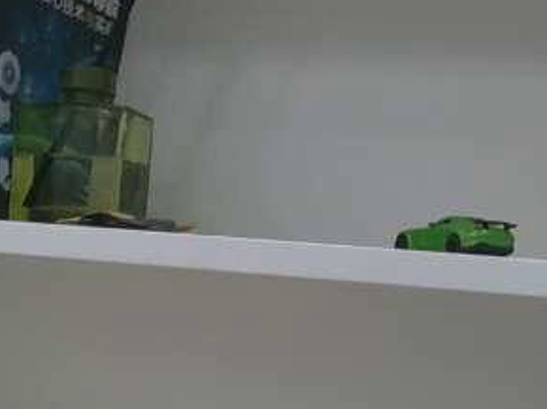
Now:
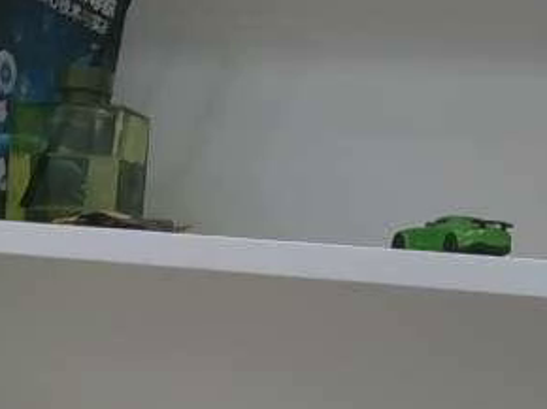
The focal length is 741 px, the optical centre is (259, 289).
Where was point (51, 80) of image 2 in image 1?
[55, 80]
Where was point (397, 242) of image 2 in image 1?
[399, 242]
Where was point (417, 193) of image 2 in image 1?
[419, 193]
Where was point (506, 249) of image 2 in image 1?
[509, 249]
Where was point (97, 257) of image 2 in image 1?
[100, 257]
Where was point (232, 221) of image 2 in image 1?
[235, 221]
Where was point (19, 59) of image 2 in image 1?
[23, 59]
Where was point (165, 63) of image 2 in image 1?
[167, 63]
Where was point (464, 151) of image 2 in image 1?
[467, 152]
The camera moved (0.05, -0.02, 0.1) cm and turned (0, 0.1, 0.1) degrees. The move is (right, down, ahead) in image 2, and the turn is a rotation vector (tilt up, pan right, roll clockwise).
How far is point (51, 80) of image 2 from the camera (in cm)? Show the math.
Match in image 1: (55, 80)
Lens distortion: small
With the camera's turn undone = (55, 80) rotated by (0, -0.1, -0.1) degrees = (53, 80)
Shift in x = 53 - 51 = 2 px, too small to triangulate
Estimated depth ≈ 56.5 cm
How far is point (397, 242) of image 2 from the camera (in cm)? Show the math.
Match in image 1: (399, 242)
Lens distortion: small
With the camera's turn undone = (399, 242) rotated by (0, -0.1, -0.1) degrees = (398, 242)
Shift in x = 398 - 397 = 1 px, too small to triangulate
Estimated depth ≈ 46.7 cm
